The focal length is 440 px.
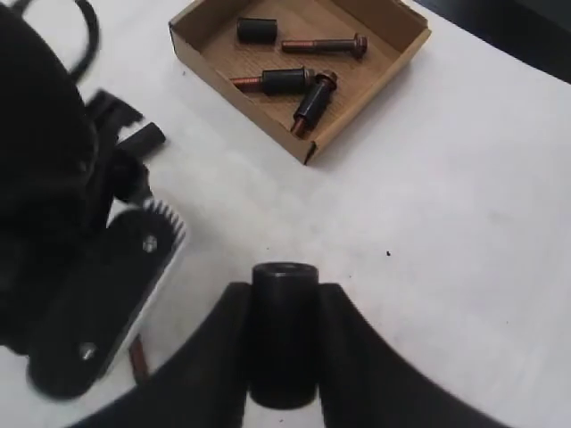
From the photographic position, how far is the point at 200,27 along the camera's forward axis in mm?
362

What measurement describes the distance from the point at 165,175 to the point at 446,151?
0.233m

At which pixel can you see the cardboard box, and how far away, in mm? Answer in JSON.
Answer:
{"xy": [366, 98], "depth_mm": 332}

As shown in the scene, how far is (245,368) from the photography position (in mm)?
99

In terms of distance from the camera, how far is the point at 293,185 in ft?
1.136

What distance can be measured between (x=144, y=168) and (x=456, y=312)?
0.243 meters

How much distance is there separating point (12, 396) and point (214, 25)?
309 mm

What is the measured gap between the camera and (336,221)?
340 millimetres

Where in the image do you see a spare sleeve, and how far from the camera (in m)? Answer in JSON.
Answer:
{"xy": [256, 29], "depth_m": 0.378}

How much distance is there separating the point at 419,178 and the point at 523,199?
88 mm

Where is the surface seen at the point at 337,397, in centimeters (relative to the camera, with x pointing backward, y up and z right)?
(-8.5, -3.9, 1.0)

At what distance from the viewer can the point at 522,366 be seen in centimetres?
31.7

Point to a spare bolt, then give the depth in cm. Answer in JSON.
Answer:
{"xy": [326, 44], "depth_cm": 38.3}

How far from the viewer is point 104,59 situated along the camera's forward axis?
367 millimetres

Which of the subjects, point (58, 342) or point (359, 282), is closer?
point (58, 342)

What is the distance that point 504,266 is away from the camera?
0.343 metres

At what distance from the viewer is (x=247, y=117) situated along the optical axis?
360 millimetres

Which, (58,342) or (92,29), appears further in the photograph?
(92,29)

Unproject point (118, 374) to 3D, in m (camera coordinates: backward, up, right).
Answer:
(-0.286, -0.116, -0.110)

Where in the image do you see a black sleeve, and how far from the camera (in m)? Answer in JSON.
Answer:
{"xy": [284, 343], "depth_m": 0.105}

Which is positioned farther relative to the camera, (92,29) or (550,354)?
(92,29)
